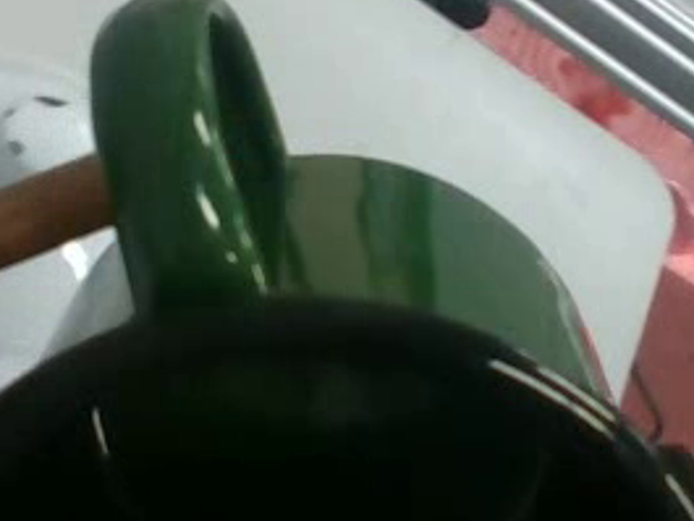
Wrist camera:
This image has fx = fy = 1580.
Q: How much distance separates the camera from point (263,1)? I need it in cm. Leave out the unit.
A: 66.6
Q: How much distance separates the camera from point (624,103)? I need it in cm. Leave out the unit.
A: 109.7
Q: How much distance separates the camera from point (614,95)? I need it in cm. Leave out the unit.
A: 109.4
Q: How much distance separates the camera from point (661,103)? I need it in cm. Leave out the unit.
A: 94.4
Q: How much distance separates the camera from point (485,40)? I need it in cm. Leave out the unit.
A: 107.1
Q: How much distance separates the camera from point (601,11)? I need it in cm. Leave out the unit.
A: 91.1
